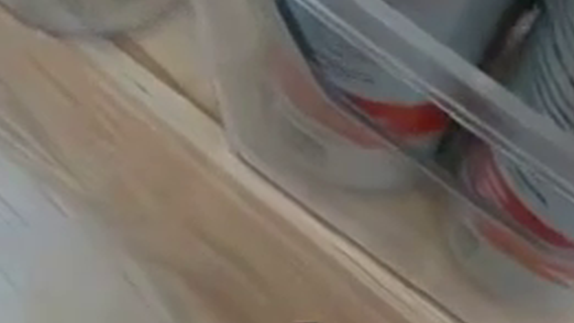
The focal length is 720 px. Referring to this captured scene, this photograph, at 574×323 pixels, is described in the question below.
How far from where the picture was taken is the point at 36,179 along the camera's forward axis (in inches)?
8.09

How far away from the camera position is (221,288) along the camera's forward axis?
0.194 meters

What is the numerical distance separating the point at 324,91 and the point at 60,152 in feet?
0.305

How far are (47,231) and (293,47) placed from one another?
9.6 centimetres

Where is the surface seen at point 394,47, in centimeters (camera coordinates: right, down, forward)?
(1.8, -1.9, 11.7)

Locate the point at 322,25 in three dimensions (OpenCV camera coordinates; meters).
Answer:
(0.007, -0.023, 0.126)

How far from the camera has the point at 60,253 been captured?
0.196 metres

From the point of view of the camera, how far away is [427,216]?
206mm

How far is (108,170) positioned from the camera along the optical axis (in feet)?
0.681

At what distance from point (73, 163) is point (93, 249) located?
26mm

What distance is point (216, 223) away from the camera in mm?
202

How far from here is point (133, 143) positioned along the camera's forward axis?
0.212 metres

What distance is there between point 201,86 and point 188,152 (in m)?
0.022

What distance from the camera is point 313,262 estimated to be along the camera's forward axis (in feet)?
0.650

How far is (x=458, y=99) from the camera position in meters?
0.117

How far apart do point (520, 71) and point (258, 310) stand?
0.312ft

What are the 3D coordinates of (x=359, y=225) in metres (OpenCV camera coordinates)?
(0.021, 0.018, 0.204)

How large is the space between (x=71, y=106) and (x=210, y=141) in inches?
1.53
